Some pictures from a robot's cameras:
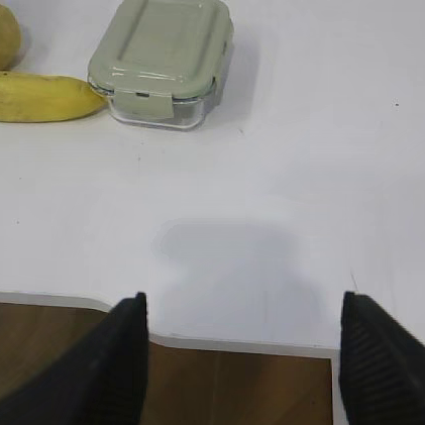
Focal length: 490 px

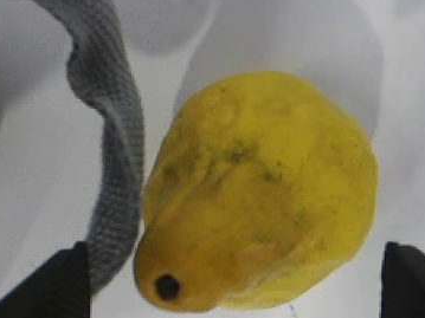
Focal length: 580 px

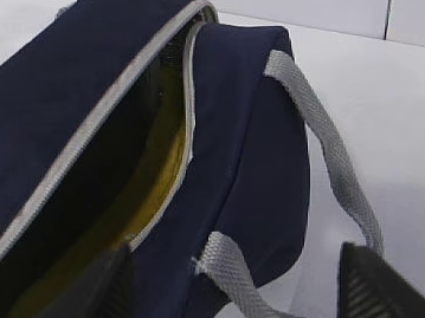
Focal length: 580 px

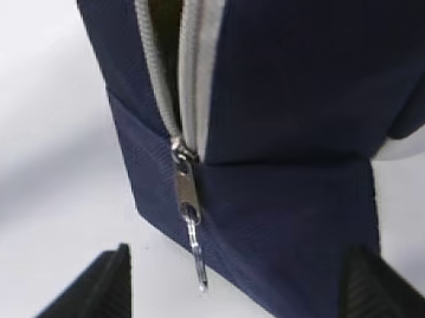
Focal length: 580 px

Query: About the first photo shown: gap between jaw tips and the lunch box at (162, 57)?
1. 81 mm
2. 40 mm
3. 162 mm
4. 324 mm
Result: 4
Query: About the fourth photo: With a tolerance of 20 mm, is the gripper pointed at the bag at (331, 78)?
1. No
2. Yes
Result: 1
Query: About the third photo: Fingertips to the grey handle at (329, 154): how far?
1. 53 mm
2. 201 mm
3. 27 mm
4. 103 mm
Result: 2
